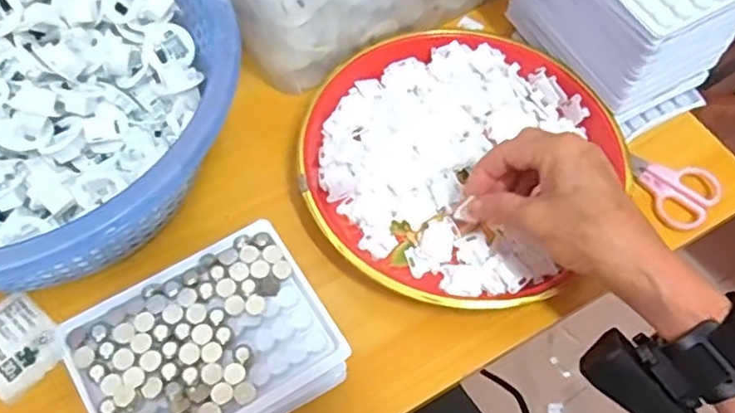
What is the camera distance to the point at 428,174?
45.8cm

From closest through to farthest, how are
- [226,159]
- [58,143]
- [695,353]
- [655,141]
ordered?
[695,353]
[58,143]
[226,159]
[655,141]

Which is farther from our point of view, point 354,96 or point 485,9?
point 485,9

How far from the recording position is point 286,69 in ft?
1.577

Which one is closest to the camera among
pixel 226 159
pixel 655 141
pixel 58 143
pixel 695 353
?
pixel 695 353

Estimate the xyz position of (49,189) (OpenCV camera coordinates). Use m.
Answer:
(-0.194, -0.010, 0.403)

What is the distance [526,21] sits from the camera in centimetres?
50.8

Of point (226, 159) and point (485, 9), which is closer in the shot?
point (226, 159)

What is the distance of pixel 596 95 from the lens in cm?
47.5

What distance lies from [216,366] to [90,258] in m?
0.103

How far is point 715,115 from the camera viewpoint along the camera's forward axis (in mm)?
782

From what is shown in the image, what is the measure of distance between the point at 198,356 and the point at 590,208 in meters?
0.222

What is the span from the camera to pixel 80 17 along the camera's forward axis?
1.445ft

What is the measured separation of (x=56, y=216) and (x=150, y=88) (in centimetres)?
11.2

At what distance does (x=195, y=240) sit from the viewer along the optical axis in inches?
18.11

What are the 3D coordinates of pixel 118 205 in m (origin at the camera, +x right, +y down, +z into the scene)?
(-0.134, -0.001, 0.356)

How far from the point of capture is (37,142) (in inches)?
16.43

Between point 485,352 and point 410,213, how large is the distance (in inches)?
4.02

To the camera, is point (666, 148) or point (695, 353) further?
point (666, 148)

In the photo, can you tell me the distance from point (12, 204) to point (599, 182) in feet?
1.149

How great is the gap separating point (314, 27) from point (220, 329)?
0.218 m

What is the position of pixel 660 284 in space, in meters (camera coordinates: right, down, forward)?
(0.146, 0.039, 0.333)

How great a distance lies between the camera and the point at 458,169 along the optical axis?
46.1cm
